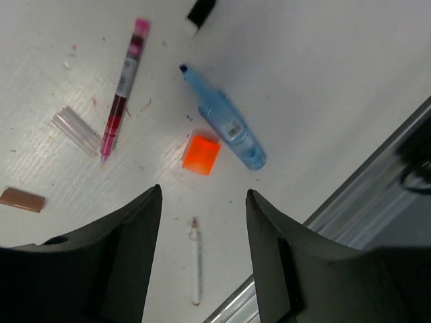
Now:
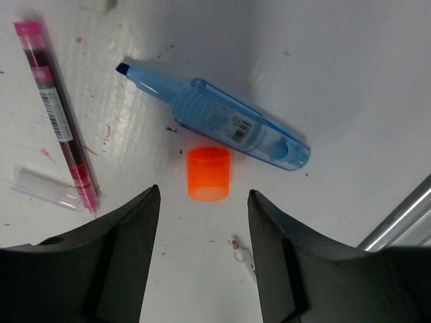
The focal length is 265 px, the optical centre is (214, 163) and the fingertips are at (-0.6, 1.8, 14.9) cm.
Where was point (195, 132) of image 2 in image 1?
[209, 122]
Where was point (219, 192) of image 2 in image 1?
[205, 169]
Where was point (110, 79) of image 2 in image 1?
[169, 72]
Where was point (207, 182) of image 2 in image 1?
[198, 160]
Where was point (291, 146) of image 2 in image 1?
[257, 152]
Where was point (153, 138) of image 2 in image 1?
[175, 119]
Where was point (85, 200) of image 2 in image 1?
[104, 145]
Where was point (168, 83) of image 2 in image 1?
[205, 87]
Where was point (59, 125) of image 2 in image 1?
[125, 84]
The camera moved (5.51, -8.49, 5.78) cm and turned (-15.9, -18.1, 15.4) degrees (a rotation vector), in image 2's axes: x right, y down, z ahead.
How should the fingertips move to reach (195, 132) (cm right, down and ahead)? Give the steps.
Same point in image 1: (209, 122)
Lens distortion: small
Corrected for the turn = (209, 122) rotated by (15.9, 18.1, -15.4) degrees = (275, 29)
Shift in y = 29 - 132 = -103 px
Pixels from centre = 29 - 163 = -134 px
Depth = (focal length * move down - pixels from centre * move ahead) / shift = (265 * (-8.49) - (-134) * 5.78) / (-103) = (-2249.85 - (-774.52)) / (-103) = -1475.33 / (-103) = 14.3 cm
Right of the camera = (x - centre x) * depth / focal length = (195 - 214) * 14.3 / 265 = -1.0 cm
Down from the camera = (y - centre y) * depth / focal length = (132 - 163) * 14.3 / 265 = -1.7 cm
From the fingertips = (right, down, depth) - fingertips = (-1.0, -1.7, 14.3) - (-0.6, 1.8, 14.9) = (-0.4, -3.5, -0.6) cm
Is that point where the fingertips would close? no
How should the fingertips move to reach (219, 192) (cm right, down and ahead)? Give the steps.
Same point in image 1: (205, 169)
Lens distortion: small
Corrected for the turn = (205, 169) rotated by (15.9, 18.1, -15.4) degrees = (283, 83)
Shift in y = 83 - 192 = -109 px
Pixels from centre = 83 - 163 = -80 px
Depth = (focal length * move down - pixels from centre * move ahead) / shift = (265 * (-8.49) - (-80) * 5.78) / (-109) = (-2249.85 - (-462.4)) / (-109) = -1787.45 / (-109) = 16.4 cm
Right of the camera = (x - centre x) * depth / focal length = (219 - 214) * 16.4 / 265 = 0.3 cm
Down from the camera = (y - centre y) * depth / focal length = (192 - 163) * 16.4 / 265 = 1.8 cm
From the fingertips = (right, down, depth) - fingertips = (0.3, 1.8, 16.4) - (-0.6, 1.8, 14.9) = (0.9, 0.0, 1.5) cm
Is that point where the fingertips would close? maybe
